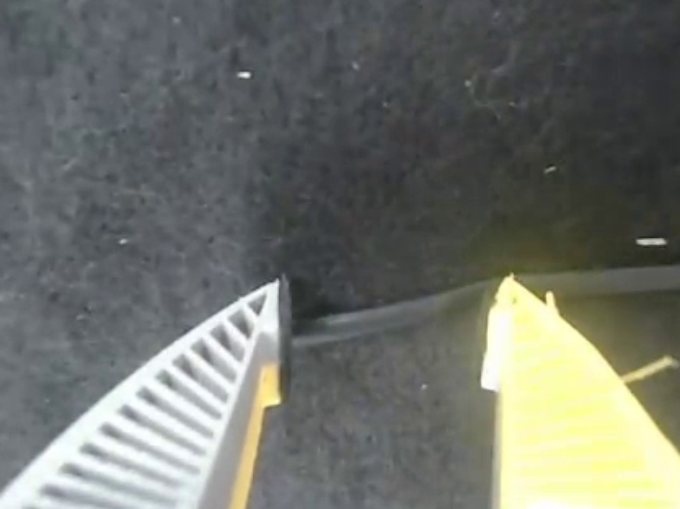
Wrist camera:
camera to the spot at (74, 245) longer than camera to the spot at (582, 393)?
Yes.
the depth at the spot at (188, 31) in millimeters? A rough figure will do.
102
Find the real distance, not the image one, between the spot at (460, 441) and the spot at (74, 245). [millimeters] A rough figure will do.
75
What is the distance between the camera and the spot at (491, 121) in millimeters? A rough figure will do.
108
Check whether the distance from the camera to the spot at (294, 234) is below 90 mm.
No.
